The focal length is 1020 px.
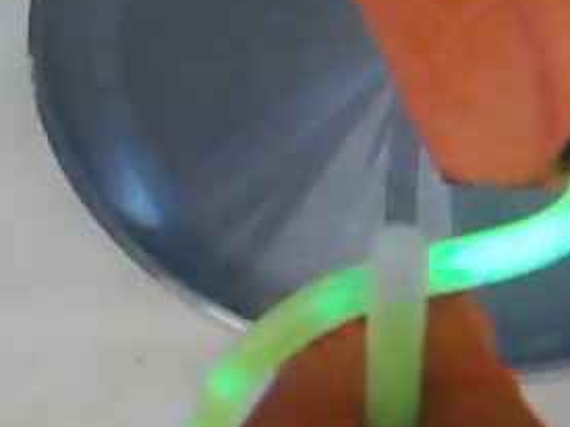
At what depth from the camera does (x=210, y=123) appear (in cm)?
33.2

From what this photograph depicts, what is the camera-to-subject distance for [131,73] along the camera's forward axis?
339 millimetres

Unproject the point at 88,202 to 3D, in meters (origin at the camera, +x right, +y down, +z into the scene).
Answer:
(-0.058, -0.004, 0.312)

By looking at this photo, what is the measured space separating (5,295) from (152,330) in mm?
45

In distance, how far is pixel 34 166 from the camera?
1.103 feet

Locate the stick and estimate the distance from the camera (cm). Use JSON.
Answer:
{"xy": [396, 365], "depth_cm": 9.3}

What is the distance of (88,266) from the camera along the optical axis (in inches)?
12.56

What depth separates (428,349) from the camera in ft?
0.32

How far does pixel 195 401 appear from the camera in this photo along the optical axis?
0.30 metres

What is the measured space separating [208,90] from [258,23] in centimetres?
3.2

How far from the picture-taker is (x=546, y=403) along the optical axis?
294mm

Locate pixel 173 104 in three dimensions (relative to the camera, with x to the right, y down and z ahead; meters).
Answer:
(-0.036, -0.035, 0.335)

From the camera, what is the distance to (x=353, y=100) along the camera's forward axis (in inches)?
13.24

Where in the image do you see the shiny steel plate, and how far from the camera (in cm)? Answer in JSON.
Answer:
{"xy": [148, 54], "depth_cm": 34.4}

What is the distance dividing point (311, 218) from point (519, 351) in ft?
0.24

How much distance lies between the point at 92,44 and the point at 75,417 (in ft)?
0.39
